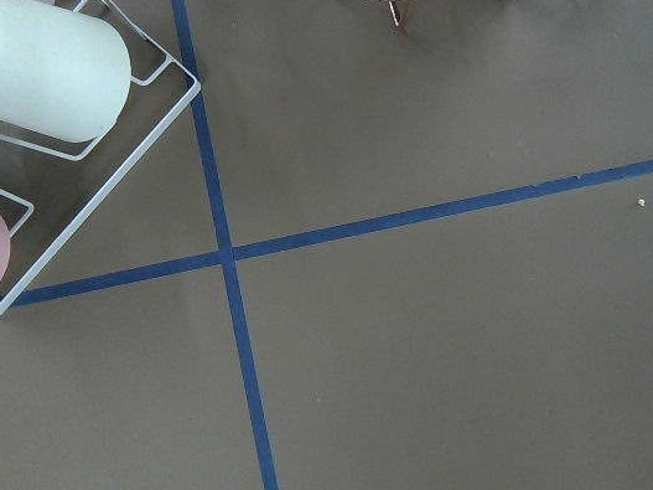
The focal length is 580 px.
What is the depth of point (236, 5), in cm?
43.6
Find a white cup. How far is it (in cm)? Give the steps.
Pixel: (41, 67)
Opposite edges: (16, 124), (50, 5)
Apparent span = √((50 - 16)² + (124 - 5)²) = 124 px
True span ≈ 6.5 cm
Distance = focal length · true span / apparent span = 580 · 6.5 / 124 = 30.4 cm
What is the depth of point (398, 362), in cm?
41.7
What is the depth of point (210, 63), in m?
0.432
